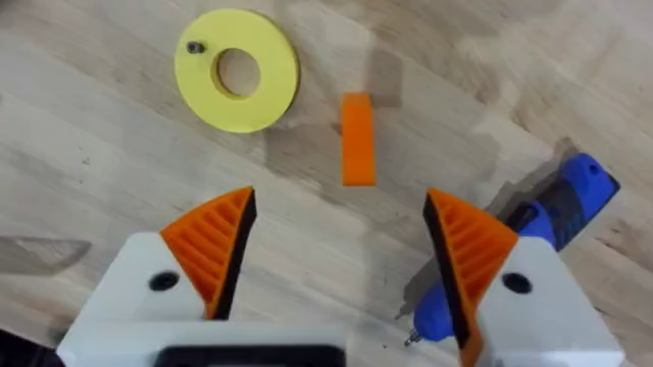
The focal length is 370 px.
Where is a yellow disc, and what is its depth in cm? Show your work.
Pixel: (237, 69)
Endpoints: (194, 111), (278, 28)
Size in the image = √((278 − 194)² + (111 − 28)²) = 118 px
Real size ≈ 8.9 cm
Distance = focal length × real size ÷ size in the image = 370 × 8.9 ÷ 118 = 27.9 cm
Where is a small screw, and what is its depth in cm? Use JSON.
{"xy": [192, 46], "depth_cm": 25.6}
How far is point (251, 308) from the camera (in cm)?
38.1
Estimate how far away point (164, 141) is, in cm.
31.1
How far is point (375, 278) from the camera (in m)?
0.361
